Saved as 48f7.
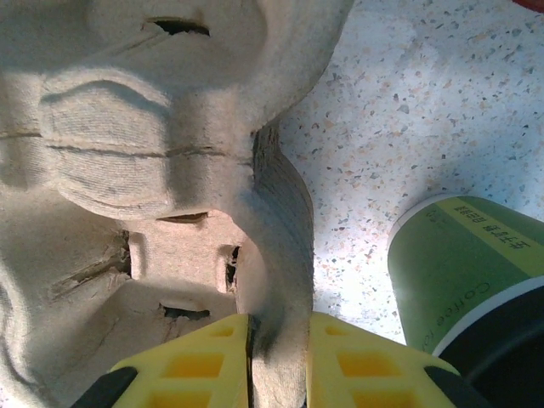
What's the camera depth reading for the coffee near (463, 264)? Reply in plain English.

Depth: 0.110 m.

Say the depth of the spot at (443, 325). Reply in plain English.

The depth is 0.100 m.

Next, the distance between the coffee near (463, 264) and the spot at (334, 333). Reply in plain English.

0.059 m

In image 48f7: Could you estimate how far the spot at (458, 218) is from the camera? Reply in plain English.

The spot at (458, 218) sits about 0.136 m away.

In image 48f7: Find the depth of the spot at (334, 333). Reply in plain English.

That's 0.078 m.

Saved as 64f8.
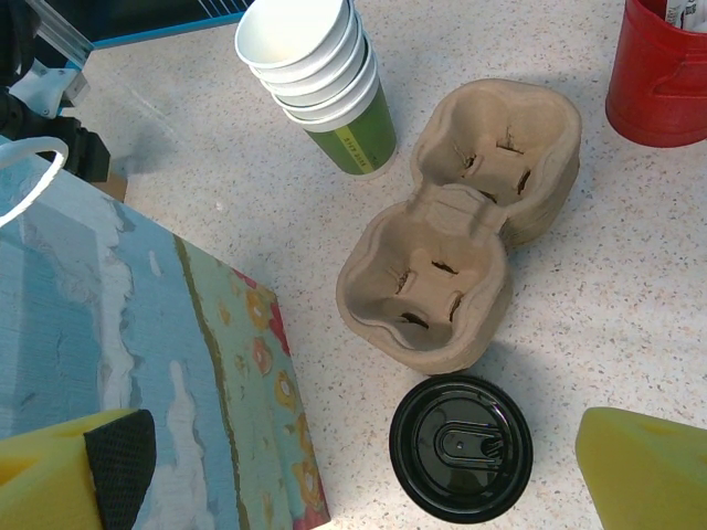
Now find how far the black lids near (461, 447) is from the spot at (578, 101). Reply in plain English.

Around 0.316 m, point to point.

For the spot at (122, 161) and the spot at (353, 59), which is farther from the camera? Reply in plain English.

My answer is the spot at (122, 161).

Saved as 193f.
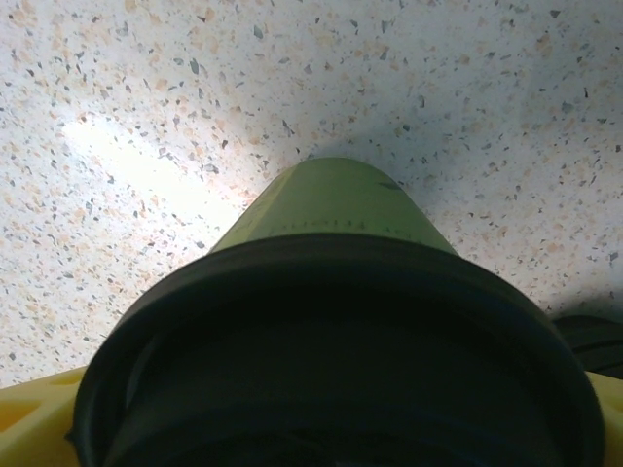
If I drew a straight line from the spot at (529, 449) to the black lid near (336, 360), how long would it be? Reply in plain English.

Roughly 0.025 m in a straight line.

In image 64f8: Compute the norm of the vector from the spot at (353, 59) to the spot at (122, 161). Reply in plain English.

0.449 m

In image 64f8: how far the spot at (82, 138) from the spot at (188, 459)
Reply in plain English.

The distance is about 0.393 m.

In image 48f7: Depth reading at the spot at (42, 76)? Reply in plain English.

That's 0.075 m.

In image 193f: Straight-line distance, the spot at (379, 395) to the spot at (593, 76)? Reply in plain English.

They're about 0.149 m apart.

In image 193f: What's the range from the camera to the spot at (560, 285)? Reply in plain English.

Roughly 0.172 m from the viewpoint.

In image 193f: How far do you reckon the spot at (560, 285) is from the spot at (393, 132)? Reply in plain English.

Best guess: 0.105 m.

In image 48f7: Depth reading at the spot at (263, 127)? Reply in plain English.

It's 0.075 m away.

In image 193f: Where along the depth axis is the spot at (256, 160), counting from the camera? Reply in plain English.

That's 0.153 m.

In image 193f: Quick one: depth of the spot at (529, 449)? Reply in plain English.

0.045 m from the camera.

